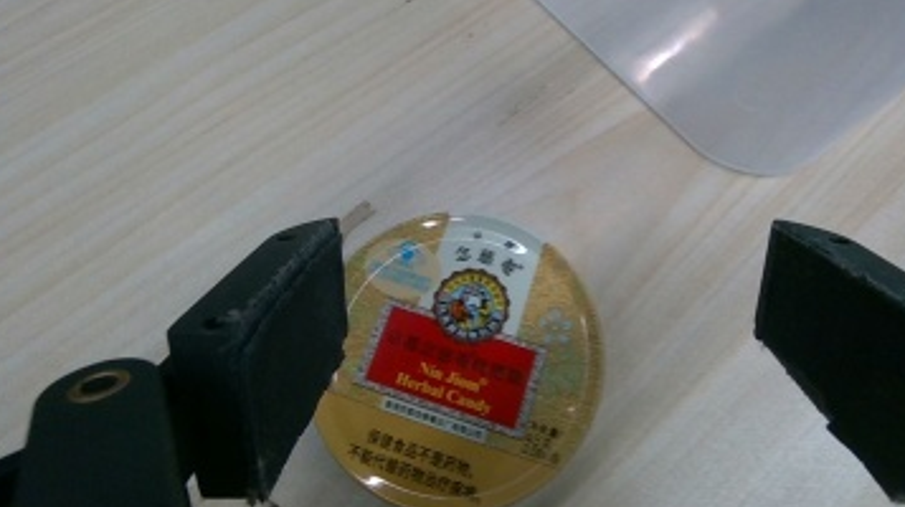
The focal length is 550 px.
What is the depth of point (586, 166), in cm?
17.1
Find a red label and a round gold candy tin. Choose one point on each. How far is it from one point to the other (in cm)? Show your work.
Red label: pixel (470, 376), depth ≈ 12.6 cm
Round gold candy tin: pixel (457, 406), depth ≈ 12.3 cm
Difference across the image ≈ 0.7 cm
Depth difference = 12.6 - 12.3 = 0.3 cm
Total distance = √(difference across the image² + depth difference²) = √(0.7² + 0.3²) = 0.8 cm
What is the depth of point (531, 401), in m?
0.124
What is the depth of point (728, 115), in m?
0.177
